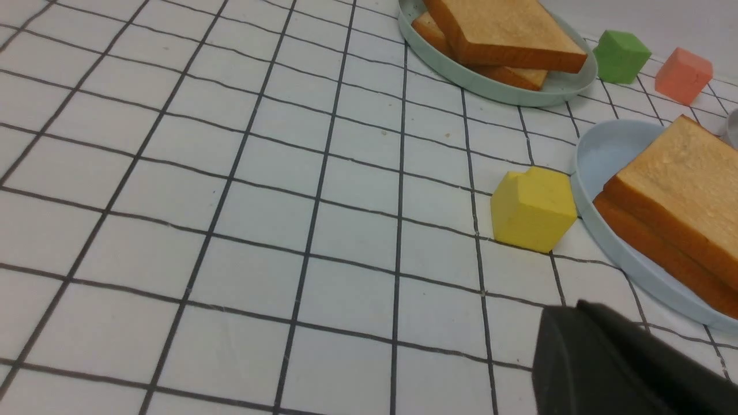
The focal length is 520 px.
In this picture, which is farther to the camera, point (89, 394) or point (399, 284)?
point (399, 284)

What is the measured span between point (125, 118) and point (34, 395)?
0.165m

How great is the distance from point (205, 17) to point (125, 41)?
0.229ft

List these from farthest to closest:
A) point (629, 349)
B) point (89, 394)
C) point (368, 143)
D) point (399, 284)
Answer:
point (368, 143) → point (399, 284) → point (89, 394) → point (629, 349)

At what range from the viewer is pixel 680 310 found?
313mm

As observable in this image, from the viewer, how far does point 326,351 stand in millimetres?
235

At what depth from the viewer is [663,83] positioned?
520 millimetres

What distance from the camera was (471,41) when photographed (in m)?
0.398

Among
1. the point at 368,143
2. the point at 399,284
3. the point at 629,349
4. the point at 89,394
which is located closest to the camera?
the point at 629,349

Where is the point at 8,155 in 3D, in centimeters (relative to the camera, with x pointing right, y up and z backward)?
(-18.0, 2.9, -25.8)

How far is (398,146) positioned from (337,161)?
0.051 m

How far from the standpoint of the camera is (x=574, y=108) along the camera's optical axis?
0.456m

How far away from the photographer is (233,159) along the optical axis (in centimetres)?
30.2

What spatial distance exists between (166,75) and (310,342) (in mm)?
206

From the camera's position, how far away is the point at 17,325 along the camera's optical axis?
0.203m

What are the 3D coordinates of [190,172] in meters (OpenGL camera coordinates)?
(-0.100, 0.023, -0.285)

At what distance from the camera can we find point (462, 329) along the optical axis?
26.5 cm

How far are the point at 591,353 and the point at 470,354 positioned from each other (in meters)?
0.167

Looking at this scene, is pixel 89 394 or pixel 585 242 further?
pixel 585 242

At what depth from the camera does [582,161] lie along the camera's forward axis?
1.285 ft

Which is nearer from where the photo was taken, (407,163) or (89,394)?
(89,394)

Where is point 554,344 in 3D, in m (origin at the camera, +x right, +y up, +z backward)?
(0.036, -0.026, -0.104)
